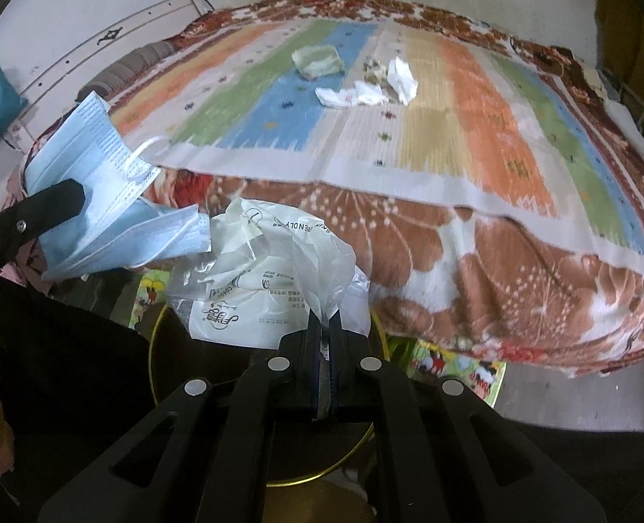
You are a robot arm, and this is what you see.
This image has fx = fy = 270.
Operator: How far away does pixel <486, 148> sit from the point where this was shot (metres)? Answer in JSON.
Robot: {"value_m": 0.279}
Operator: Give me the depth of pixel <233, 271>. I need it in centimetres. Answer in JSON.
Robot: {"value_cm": 15.0}
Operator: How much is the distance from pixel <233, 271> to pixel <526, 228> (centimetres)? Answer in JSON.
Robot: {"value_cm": 27.4}
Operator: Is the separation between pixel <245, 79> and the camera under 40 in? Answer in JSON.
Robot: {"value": true}
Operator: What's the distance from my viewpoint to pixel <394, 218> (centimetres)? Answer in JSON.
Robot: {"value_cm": 23.1}
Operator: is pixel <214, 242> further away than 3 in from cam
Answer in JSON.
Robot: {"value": true}
